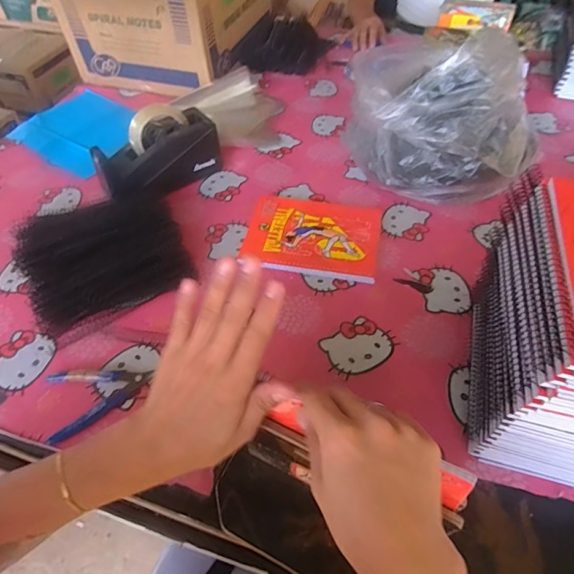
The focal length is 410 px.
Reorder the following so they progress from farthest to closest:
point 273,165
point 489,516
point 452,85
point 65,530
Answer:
point 65,530, point 273,165, point 452,85, point 489,516

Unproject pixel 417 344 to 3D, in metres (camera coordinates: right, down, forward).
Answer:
(0.166, 0.073, 0.524)

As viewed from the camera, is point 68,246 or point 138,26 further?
point 138,26

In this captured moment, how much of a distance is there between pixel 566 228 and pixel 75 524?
141.6cm

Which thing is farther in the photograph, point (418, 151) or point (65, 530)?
point (65, 530)

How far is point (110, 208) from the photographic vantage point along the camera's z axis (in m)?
0.608

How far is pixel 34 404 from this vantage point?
0.486 meters

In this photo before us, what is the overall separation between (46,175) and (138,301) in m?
0.403

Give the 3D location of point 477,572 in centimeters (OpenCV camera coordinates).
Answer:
(17.4, 26.0, 37.6)

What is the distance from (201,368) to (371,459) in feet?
0.460

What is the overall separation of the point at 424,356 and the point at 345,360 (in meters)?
0.099

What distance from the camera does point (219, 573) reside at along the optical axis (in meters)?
0.524

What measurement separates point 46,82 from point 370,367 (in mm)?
2677

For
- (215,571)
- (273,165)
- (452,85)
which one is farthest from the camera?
(273,165)

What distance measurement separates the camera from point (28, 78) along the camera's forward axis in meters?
2.295

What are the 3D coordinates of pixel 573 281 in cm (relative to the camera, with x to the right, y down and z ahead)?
(21.6, -0.4, 31.1)

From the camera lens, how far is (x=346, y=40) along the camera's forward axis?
1092mm

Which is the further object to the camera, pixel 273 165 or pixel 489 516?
pixel 273 165

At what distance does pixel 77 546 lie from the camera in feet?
3.861

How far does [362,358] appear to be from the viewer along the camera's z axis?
51.3 cm

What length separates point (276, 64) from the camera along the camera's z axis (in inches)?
39.78

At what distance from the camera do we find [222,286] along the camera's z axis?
0.315m

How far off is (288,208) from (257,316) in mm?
393
